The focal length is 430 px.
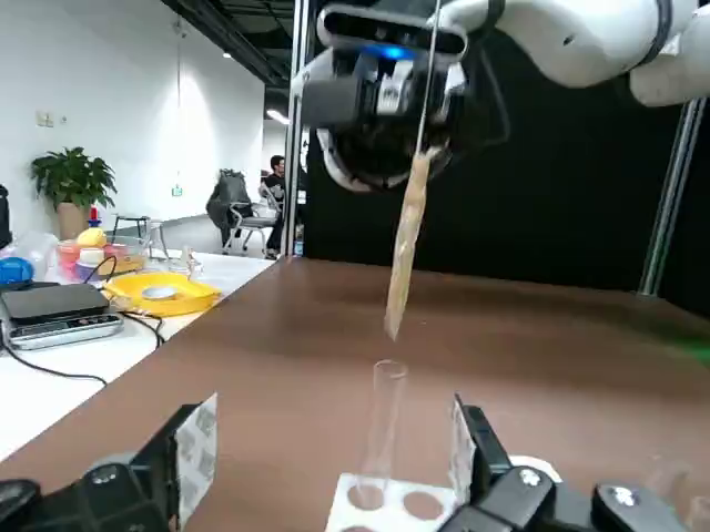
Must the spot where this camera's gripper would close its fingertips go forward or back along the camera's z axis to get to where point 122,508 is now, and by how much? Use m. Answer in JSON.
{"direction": "back", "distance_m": 0.074}

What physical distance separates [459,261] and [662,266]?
616 millimetres

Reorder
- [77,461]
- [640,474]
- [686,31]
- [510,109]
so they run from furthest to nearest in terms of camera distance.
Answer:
[510,109], [686,31], [640,474], [77,461]

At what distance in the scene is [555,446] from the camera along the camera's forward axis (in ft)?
1.592

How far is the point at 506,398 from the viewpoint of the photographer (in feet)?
1.933

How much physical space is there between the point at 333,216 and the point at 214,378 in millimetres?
898

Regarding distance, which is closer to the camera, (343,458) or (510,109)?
(343,458)

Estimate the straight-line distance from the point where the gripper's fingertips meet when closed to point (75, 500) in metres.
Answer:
0.083

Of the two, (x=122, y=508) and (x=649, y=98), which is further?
(x=649, y=98)

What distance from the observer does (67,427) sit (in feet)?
1.443

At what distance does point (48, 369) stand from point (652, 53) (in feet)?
2.721

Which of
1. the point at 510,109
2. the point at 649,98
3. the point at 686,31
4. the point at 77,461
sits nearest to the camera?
the point at 77,461

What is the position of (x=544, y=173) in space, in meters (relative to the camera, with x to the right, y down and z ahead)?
(0.570, -0.301, 1.306)

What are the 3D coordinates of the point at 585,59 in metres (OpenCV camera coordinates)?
(0.242, -0.226, 0.452)

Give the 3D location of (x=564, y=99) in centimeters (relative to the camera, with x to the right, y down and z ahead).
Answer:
(60.7, -50.8, 125.2)

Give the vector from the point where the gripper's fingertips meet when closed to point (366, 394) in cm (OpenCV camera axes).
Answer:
(2.1, 11.0, 40.9)

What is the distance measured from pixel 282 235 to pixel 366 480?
46.54 inches

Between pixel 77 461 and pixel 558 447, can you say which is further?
pixel 558 447

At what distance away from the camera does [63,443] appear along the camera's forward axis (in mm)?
415

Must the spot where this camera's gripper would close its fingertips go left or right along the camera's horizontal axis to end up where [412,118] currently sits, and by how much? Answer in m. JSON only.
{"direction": "right", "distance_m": 0.045}

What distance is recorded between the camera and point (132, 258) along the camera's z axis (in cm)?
102.8

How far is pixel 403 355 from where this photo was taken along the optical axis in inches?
27.80

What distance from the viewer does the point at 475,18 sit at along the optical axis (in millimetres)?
401

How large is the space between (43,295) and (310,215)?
0.815m

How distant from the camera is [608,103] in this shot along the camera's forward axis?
4.073 feet

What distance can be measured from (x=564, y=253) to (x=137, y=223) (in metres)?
1.256

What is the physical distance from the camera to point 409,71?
0.290 metres
